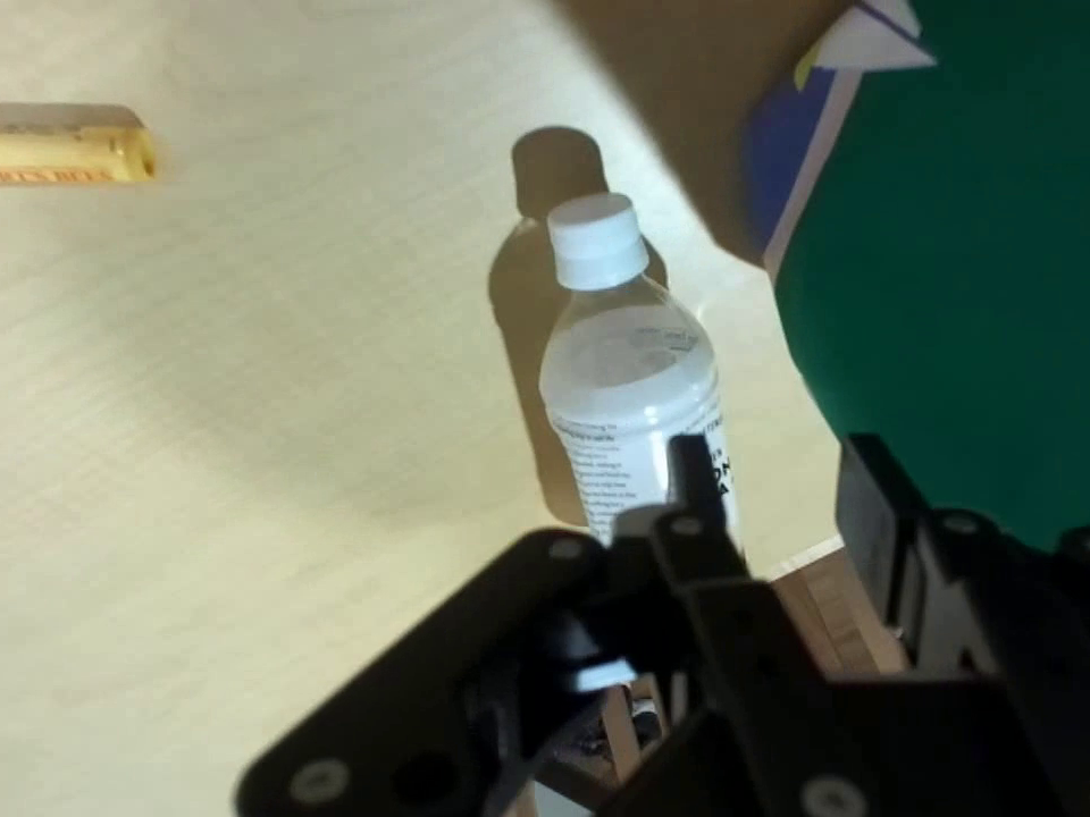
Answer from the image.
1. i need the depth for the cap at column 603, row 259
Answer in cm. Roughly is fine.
27cm
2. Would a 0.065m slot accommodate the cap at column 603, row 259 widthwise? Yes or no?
yes
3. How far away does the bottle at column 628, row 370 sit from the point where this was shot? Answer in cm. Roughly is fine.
26cm
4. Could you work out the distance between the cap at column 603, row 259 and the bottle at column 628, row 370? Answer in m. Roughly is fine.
0.04m
